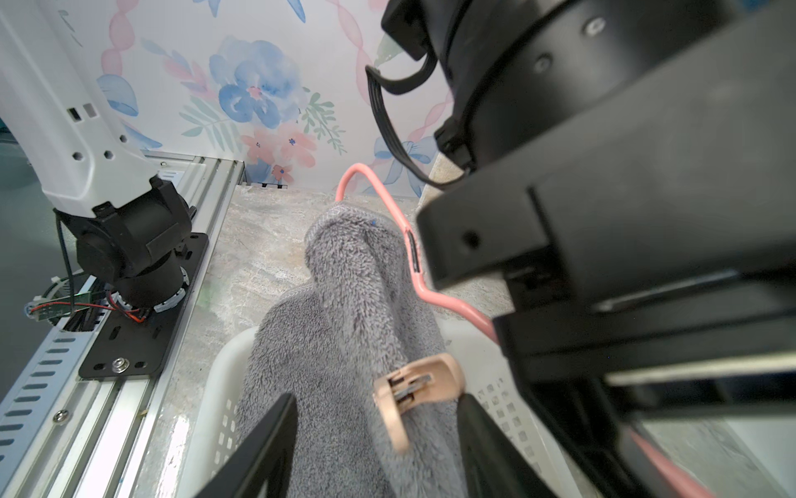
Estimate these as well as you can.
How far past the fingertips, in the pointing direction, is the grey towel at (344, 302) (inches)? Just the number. 1.7
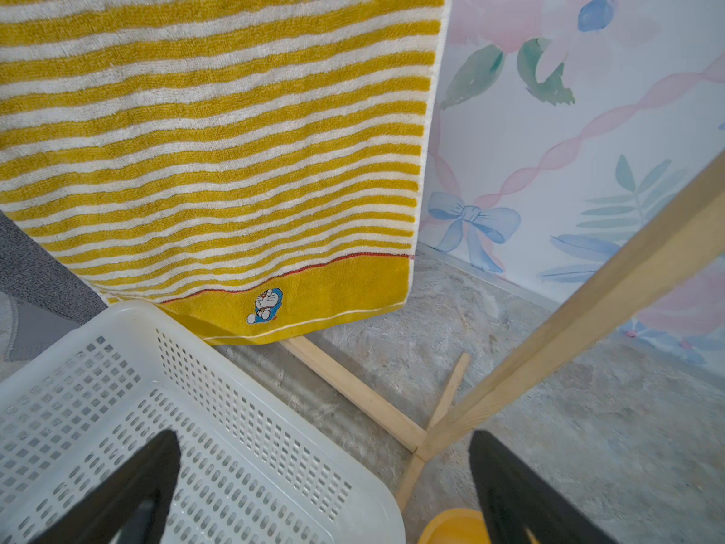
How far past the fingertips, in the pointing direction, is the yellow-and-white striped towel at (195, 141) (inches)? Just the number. 6.9
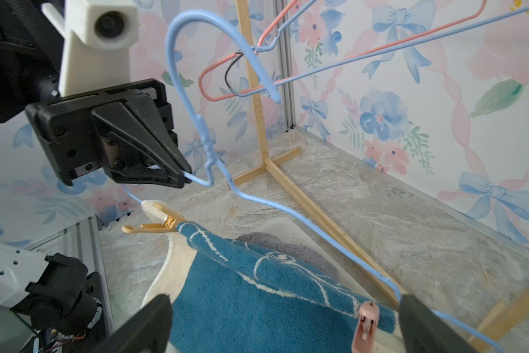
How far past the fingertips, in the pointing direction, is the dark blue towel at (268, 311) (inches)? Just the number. 4.7
